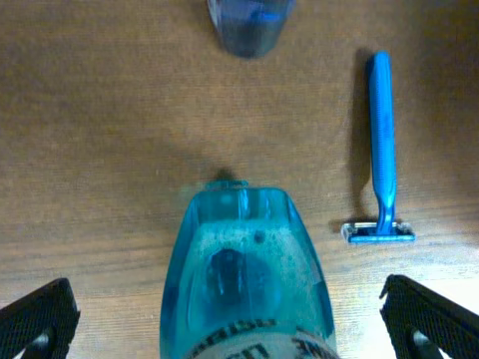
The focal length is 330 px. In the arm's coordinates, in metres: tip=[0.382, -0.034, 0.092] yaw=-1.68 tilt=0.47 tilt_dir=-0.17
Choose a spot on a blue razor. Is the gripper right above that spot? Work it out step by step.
Blue razor: pixel (386, 230)
Where the gripper would land: (225, 238)
Error right in the picture: about 0.095 m
Error up in the picture: about 0.006 m
Picture right, in the arm's axes = (cos(yaw), sin(yaw)) = (cos(-1.68), sin(-1.68)) = (-0.109, -0.994)
Picture up, in the arm's axes = (-sin(yaw), cos(yaw)) = (0.994, -0.109)
Move = error right * picture right + error up * picture up = 0.095 * (-0.109, -0.994) + 0.006 * (0.994, -0.109) = (-0.004, -0.095) m
Goal = tip + move = (0.382, -0.034) + (-0.004, -0.095) = (0.378, -0.129) m
Distance to move = sqrt((-0.004)^2 + (-0.095)^2) = 0.095 m
Lined up (within 0.02 m)? 0.095 >= 0.02, so no
